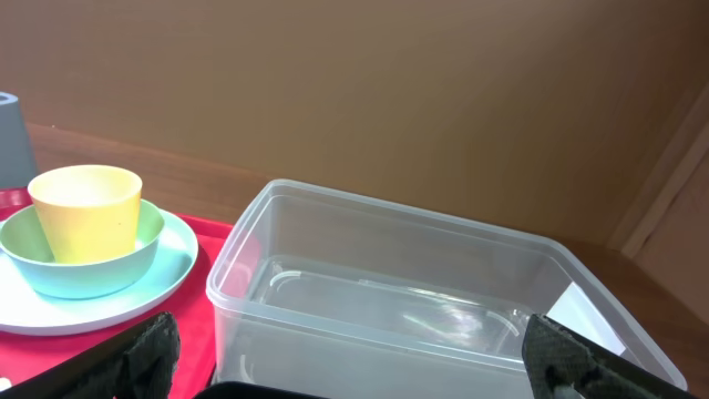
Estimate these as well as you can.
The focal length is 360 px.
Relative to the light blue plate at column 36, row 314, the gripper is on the right.
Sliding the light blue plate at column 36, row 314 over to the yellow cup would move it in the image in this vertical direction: up.
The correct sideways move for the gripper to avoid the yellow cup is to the right.
